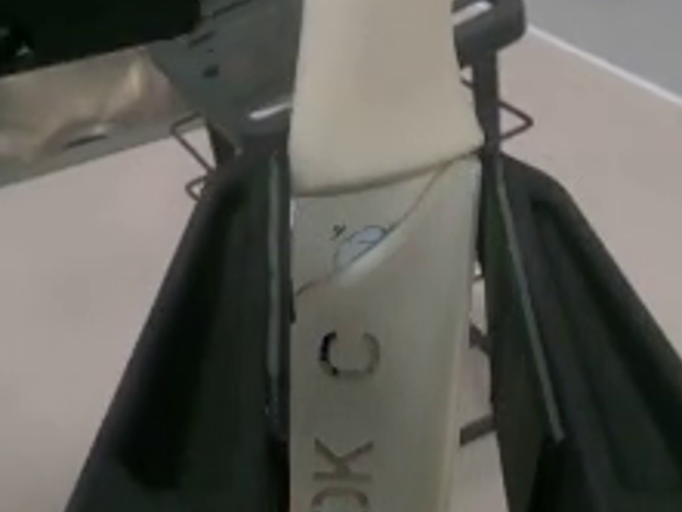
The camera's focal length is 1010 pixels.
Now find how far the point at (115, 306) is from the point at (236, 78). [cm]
About 23.6 cm.

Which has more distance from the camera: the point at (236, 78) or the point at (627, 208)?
I think the point at (627, 208).

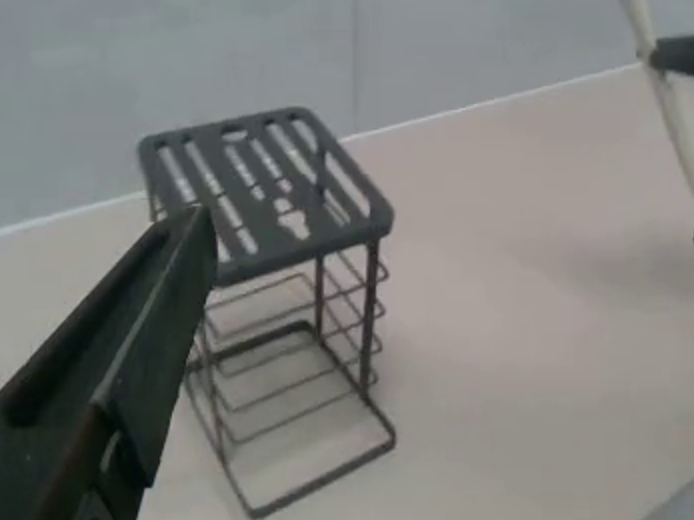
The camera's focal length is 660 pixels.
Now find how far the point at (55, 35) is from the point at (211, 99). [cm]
About 16.4 cm.

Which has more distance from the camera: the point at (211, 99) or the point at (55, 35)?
I think the point at (211, 99).

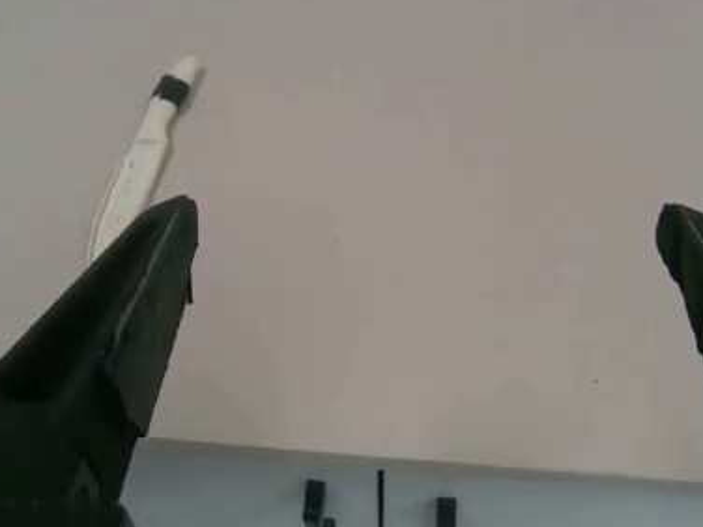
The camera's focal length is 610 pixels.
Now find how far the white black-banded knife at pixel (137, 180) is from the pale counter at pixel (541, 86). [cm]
About 28.6 cm.

